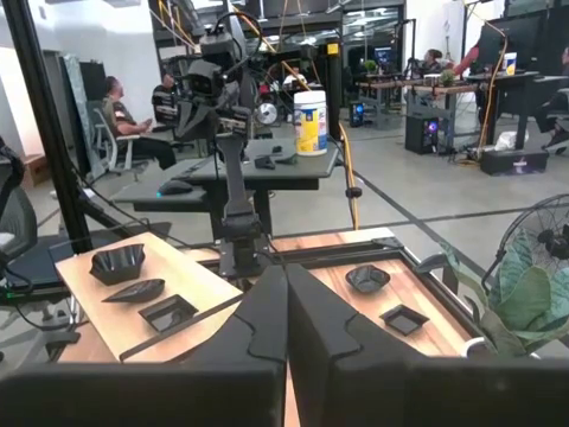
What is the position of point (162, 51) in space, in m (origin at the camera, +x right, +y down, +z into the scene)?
(-1.709, -2.271, 5.249)

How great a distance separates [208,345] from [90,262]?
71.2 cm

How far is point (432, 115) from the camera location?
5106mm

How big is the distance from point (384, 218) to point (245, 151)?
86.76 inches

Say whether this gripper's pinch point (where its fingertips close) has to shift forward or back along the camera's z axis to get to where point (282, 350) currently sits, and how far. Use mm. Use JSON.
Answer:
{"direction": "back", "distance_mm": 47}

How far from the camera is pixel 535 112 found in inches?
177.55

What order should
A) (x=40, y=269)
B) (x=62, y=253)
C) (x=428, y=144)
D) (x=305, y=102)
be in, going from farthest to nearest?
(x=428, y=144)
(x=305, y=102)
(x=40, y=269)
(x=62, y=253)

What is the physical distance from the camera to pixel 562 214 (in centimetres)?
206.7

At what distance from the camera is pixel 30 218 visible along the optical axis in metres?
1.547

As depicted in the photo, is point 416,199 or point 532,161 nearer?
point 416,199

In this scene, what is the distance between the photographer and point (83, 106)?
197.18 inches

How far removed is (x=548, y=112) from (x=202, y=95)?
495.4cm

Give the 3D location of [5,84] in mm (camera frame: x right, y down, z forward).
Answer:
(-3680, -1701, 4714)

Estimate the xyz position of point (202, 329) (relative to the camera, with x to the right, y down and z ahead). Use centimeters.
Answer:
(-10.6, 14.8, 48.2)

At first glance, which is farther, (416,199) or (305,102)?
(416,199)

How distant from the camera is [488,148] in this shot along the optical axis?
4.400 metres

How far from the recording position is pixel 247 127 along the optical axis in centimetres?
67.9

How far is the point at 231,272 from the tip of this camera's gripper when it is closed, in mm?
787

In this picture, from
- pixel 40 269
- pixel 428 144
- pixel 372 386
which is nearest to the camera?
pixel 372 386

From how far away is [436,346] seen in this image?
64.8 cm

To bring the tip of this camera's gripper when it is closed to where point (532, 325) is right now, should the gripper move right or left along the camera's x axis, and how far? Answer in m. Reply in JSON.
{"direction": "right", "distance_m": 0.285}

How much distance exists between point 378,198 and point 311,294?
12.730ft

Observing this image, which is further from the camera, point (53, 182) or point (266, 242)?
point (266, 242)

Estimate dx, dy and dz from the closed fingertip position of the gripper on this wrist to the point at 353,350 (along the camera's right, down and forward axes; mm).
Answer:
(11, 3, -47)

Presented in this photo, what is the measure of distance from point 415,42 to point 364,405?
6.454 meters

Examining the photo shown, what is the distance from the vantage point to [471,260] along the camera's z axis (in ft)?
8.630

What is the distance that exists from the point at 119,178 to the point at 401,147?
12.733 feet
